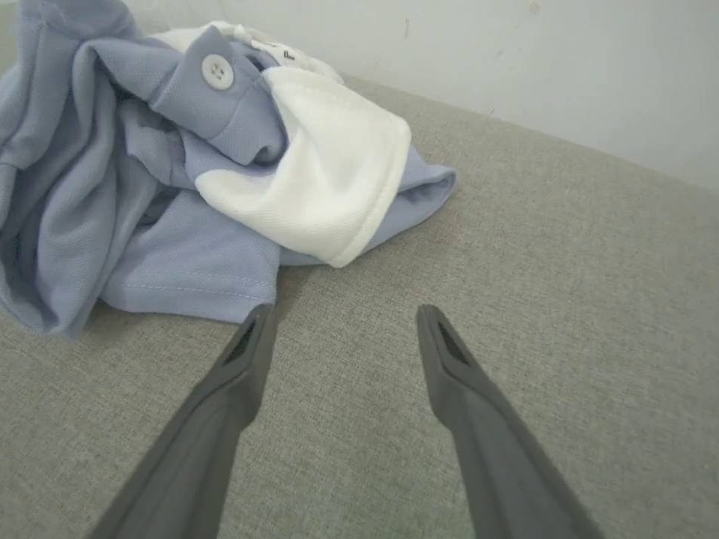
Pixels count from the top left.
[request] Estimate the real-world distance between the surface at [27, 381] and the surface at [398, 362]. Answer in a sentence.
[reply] The estimated distance from the surface at [398, 362] to the surface at [27, 381] is 15.9 cm.
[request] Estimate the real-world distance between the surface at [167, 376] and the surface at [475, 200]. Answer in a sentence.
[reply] The estimated distance from the surface at [475, 200] to the surface at [167, 376] is 19.2 cm.
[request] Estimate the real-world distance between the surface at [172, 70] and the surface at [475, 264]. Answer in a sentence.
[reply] The estimated distance from the surface at [475, 264] to the surface at [172, 70] is 16.1 cm.
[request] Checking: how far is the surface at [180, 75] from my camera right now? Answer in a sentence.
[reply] The surface at [180, 75] has a depth from the camera of 12.7 cm.
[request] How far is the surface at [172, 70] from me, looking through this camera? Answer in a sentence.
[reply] The photo places the surface at [172, 70] at a depth of 12.7 cm.
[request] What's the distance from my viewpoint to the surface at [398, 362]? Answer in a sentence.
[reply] Along the camera's viewing axis, the surface at [398, 362] is 16.2 cm out.
